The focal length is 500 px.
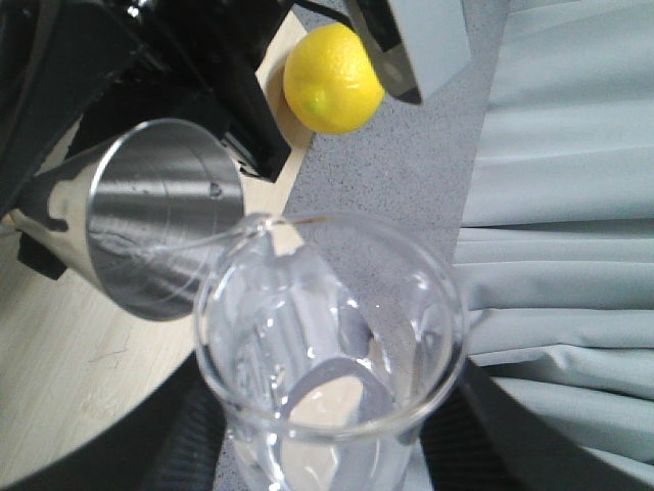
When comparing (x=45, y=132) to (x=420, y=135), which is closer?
(x=45, y=132)

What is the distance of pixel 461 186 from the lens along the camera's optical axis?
64.2 cm

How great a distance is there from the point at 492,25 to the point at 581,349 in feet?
1.548

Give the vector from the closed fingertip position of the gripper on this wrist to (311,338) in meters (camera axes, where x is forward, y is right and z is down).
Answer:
(0.008, -0.006, -0.006)

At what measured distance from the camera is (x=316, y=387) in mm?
125

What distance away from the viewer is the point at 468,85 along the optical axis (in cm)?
65.5

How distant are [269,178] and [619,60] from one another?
1.981ft

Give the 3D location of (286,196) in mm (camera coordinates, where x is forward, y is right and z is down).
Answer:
(341, -30, -26)

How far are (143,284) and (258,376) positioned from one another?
0.036 meters

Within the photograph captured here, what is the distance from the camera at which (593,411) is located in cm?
45.5

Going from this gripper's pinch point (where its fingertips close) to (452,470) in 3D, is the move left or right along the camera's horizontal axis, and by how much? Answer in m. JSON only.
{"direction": "right", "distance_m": 0.022}

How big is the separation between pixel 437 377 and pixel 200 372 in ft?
0.146

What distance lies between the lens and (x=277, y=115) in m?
0.328

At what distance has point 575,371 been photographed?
0.474 m

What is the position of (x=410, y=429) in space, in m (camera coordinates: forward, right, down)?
(0.095, 0.015, 0.036)

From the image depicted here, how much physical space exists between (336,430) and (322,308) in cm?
4.2

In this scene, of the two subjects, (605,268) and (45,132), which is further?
(605,268)

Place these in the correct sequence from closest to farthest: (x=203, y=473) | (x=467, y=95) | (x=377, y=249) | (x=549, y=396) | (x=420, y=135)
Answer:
(x=203, y=473) → (x=377, y=249) → (x=549, y=396) → (x=420, y=135) → (x=467, y=95)

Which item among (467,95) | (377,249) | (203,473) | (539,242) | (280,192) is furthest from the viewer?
(467,95)

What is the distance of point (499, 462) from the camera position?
0.069m

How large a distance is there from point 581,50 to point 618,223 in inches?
10.02

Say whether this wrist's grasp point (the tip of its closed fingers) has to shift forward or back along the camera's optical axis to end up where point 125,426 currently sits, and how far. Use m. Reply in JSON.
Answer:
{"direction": "back", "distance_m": 0.041}

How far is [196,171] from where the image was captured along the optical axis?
13.1cm

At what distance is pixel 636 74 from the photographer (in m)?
0.627

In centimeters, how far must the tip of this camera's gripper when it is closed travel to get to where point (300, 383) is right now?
1.3

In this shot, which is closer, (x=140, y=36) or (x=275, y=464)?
(x=275, y=464)

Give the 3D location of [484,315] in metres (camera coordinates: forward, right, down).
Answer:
(0.576, 0.177, 0.092)
